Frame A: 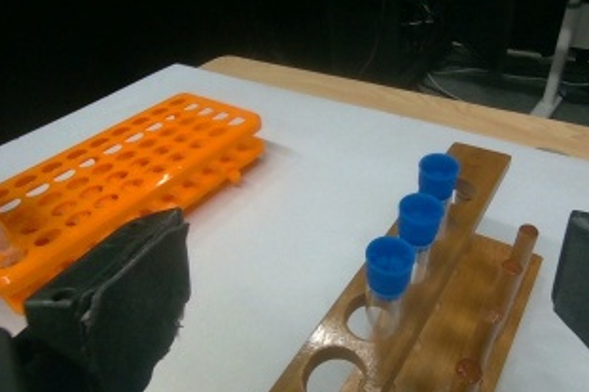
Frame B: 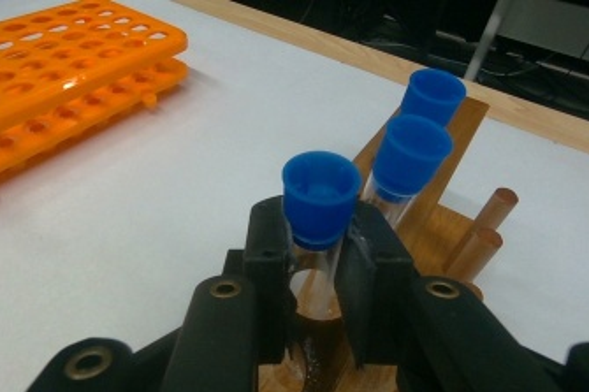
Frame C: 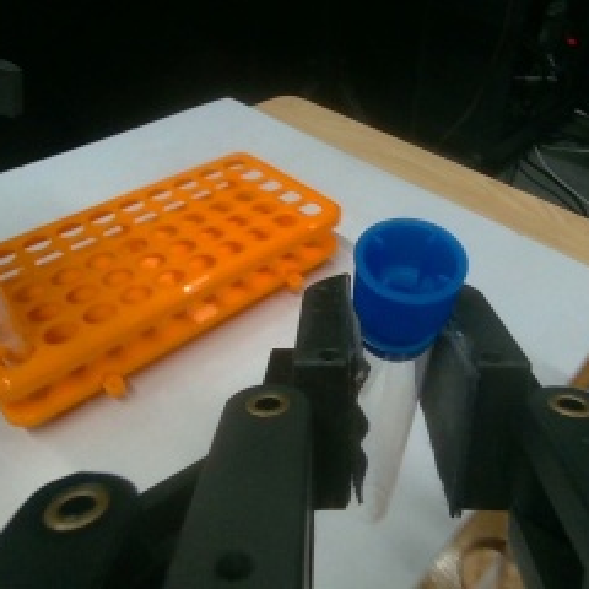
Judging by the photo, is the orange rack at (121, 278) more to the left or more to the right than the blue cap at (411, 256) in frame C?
left
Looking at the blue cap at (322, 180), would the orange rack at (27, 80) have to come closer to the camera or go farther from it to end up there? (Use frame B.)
closer
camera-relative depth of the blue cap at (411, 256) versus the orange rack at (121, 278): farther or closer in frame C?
closer
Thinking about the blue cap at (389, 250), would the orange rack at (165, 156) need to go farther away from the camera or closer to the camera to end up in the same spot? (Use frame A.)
closer
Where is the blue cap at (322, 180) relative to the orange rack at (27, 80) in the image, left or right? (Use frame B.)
right
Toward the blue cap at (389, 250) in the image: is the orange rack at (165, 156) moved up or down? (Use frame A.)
down
